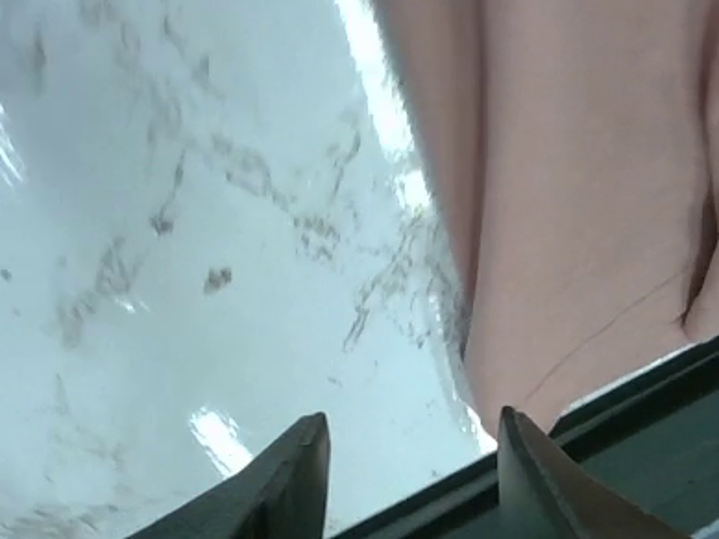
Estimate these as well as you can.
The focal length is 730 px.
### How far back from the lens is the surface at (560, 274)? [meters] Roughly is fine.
0.26 meters

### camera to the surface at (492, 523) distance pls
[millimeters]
340 millimeters

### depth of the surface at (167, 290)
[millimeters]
231 millimeters

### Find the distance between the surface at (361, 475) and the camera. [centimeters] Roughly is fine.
30 centimeters

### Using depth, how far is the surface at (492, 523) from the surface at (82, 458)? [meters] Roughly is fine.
0.19 meters

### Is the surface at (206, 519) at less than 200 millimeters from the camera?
yes

